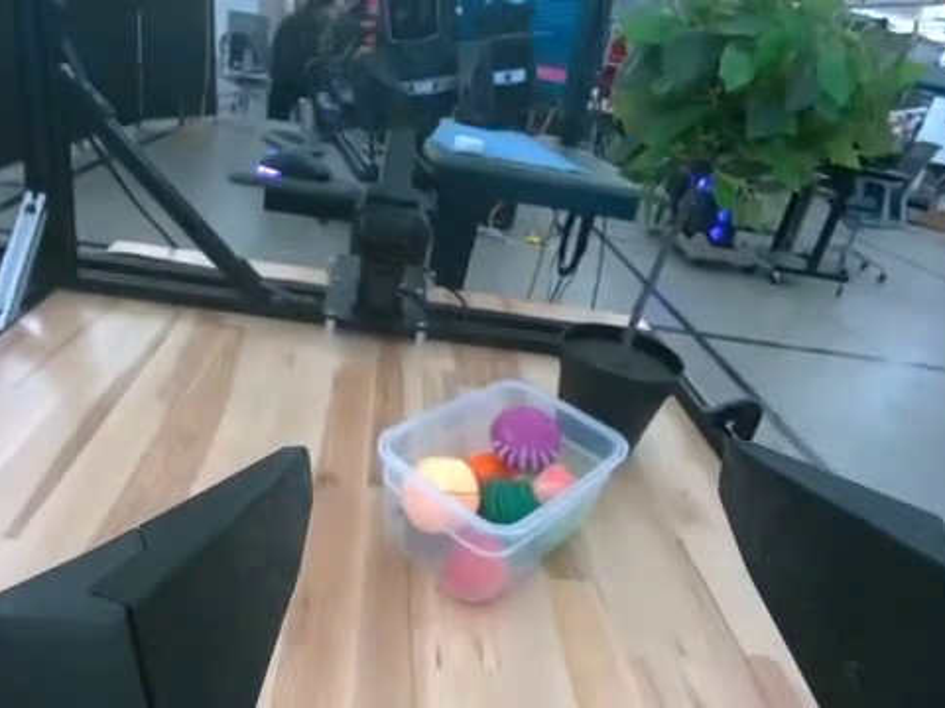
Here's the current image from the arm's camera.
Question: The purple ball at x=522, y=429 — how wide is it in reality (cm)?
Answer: Approximately 5.3 centimetres.

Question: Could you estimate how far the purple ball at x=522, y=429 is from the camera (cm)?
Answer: 49.7 centimetres from the camera.

